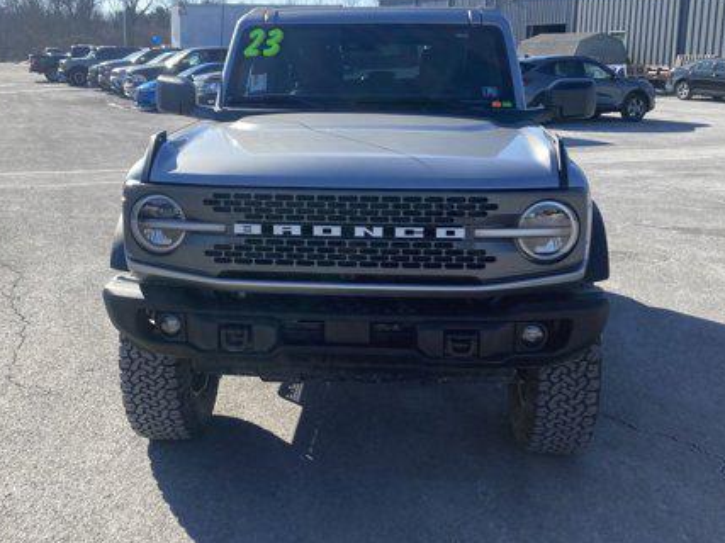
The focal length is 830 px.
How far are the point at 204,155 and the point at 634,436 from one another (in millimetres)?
2345

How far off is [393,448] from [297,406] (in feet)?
2.11

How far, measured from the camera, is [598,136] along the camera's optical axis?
1694 cm

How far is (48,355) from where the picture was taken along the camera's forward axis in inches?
187

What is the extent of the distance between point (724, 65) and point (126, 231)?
28.0 metres

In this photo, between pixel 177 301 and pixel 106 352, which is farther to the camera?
pixel 106 352

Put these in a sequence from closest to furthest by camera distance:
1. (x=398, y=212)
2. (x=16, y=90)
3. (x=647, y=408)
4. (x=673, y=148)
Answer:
(x=398, y=212)
(x=647, y=408)
(x=673, y=148)
(x=16, y=90)

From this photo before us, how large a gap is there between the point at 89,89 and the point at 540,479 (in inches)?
1382

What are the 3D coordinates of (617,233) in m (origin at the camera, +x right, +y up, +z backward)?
(2.44, 0.37, -7.99)

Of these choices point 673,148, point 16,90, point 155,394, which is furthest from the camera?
point 16,90

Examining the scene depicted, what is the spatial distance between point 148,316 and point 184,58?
21303 millimetres

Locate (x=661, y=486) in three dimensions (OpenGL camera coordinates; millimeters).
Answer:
(1223, -877, -3486)

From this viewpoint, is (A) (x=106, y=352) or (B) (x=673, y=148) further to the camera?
(B) (x=673, y=148)

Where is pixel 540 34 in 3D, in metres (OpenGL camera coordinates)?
(8.32, 11.07, -38.27)

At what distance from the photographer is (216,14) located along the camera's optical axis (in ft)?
140

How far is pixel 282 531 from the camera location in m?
3.11

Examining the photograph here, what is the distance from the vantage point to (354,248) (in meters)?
3.01

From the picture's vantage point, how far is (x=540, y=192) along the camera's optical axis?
299 cm

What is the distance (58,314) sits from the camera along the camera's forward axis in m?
5.46

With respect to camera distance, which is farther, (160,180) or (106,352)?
(106,352)

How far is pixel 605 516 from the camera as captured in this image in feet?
10.6

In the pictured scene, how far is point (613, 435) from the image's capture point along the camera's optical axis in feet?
12.9

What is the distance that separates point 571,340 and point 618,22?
37234 millimetres
